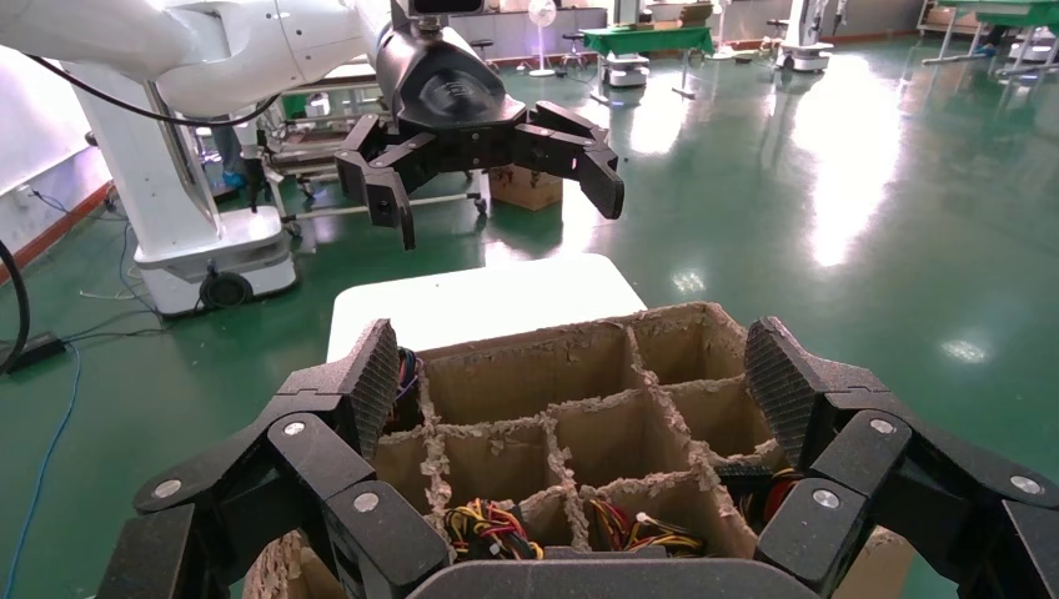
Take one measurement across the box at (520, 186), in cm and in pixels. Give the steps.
Real span: about 46.3 cm
Edge pixels: (490, 179), (561, 197)
Span in the image = sqrt((561 - 490)^2 + (197 - 179)^2) = 73 px
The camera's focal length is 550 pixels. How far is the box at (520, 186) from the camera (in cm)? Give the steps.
Depth = focal length * real span / span in the image = 550 * 46.3 / 73 = 348.8 cm
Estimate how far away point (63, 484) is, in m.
1.696
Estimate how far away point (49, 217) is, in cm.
339.4
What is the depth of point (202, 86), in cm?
51.0
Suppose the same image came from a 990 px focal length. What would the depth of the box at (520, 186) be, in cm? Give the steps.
Depth = focal length * real span / span in the image = 990 * 46.3 / 73 = 627.9 cm
